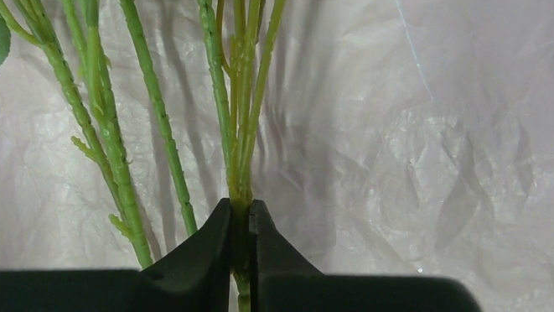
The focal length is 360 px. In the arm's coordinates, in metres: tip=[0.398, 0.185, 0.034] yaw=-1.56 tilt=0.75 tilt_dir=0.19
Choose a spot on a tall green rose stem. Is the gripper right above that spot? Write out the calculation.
Tall green rose stem: at (243, 110)
Where the gripper would land: (246, 207)
Gap right in the image ≈ 0.000 m
Gap up in the image ≈ 0.041 m
Image right, in the arm's axes = (cos(yaw), sin(yaw)) = (cos(-1.56), sin(-1.56)) = (0.011, -1.000)
Image up, in the arm's axes = (-sin(yaw), cos(yaw)) = (1.000, 0.011)
Move = gap right * image right + gap up * image up = 0.000 * (0.011, -1.000) + 0.041 * (1.000, 0.011) = (0.041, 0.000) m
New position = tip + move = (0.398, 0.185) + (0.041, 0.000) = (0.439, 0.185) m
Distance to move = sqrt(0.041^2 + 0.000^2) = 0.041 m
Lined up (within 0.02 m)? 0.041 >= 0.02, so no
